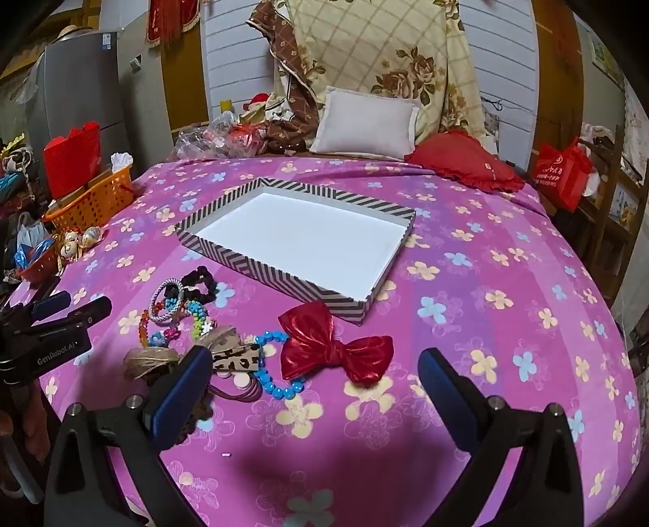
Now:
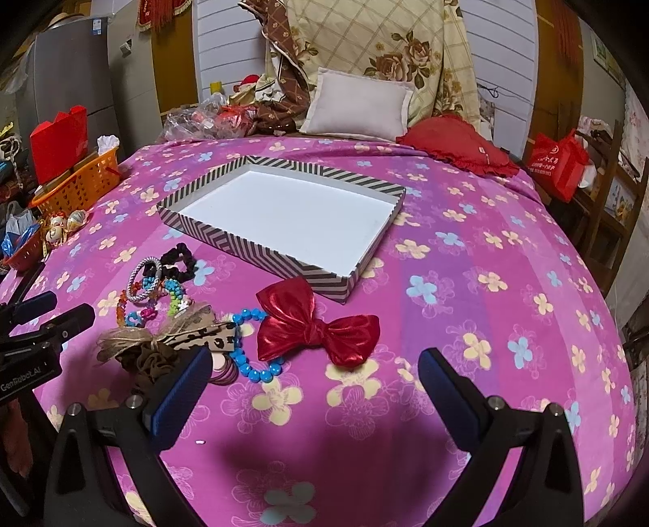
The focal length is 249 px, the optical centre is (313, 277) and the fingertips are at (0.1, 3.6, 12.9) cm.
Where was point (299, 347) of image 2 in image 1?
[320, 367]
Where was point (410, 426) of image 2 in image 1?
[421, 436]
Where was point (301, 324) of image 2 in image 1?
[322, 345]
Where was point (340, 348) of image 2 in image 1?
[357, 366]
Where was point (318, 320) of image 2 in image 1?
[336, 341]
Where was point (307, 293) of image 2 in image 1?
[326, 316]
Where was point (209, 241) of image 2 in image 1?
[229, 264]
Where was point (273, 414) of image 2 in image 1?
[296, 428]
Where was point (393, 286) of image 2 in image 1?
[405, 308]
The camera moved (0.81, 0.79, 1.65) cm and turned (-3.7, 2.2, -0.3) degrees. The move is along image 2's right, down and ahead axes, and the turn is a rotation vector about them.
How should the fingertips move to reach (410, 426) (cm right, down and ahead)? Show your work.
Match in image 1: (421, 436)
Lens distortion: too large to triangulate
Depth by eye ≈ 15.0 cm
Right of the camera ≈ 7.2 cm
Down from the camera ≈ 11.1 cm
From the fingertips = (right, down, depth) − fingertips = (7.2, 11.1, 15.0) − (0.1, 3.6, 12.9) = (7.1, 7.5, 2.1) cm
Between the fingers? no
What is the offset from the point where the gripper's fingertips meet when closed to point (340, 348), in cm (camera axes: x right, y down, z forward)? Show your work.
Match in image 1: (357, 366)
Lens distortion: small
Corrected for the turn = (357, 366) rotated by (3.7, -2.2, 0.3) degrees = (346, 348)
Shift in x = 346 − 340 = 6 px, too small to triangulate
Depth by eye ≈ 17.9 cm
Right of the camera ≈ 2.0 cm
Down from the camera ≈ 5.3 cm
From the fingertips = (right, down, depth) − fingertips = (2.0, 5.3, 17.9) − (0.1, 3.6, 12.9) = (1.9, 1.7, 5.0) cm
Between the fingers? no
